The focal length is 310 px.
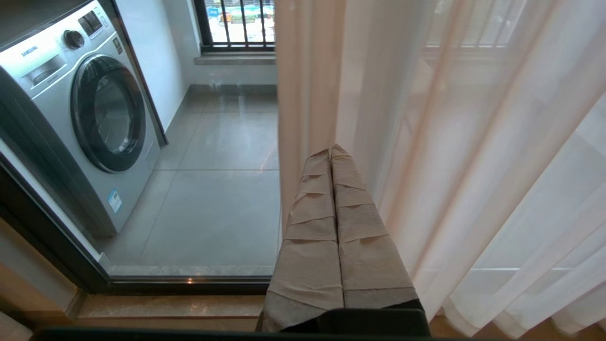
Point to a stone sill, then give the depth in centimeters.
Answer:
(166,308), 110.3 centimeters

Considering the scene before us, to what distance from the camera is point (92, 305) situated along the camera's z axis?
1107 mm

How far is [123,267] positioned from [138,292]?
0.156 metres

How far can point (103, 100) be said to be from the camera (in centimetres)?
113.1

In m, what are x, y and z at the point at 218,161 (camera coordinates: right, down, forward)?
(-0.446, -0.084, 1.603)

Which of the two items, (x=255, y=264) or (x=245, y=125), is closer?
(x=255, y=264)

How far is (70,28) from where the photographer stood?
38.90 inches

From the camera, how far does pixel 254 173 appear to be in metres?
1.547

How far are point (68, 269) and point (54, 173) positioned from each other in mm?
316

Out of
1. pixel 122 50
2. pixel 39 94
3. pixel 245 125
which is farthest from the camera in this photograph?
pixel 245 125

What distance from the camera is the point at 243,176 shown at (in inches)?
60.40

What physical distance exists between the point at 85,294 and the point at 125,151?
1.812 ft

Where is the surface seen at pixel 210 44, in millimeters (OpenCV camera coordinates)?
(-568, -811, 1859)

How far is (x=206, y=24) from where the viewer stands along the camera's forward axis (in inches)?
70.28

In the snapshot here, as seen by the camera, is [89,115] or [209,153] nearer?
[89,115]

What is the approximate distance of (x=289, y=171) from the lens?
1.555 ft

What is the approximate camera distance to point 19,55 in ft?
2.734

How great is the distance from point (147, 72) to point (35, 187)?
80.7cm
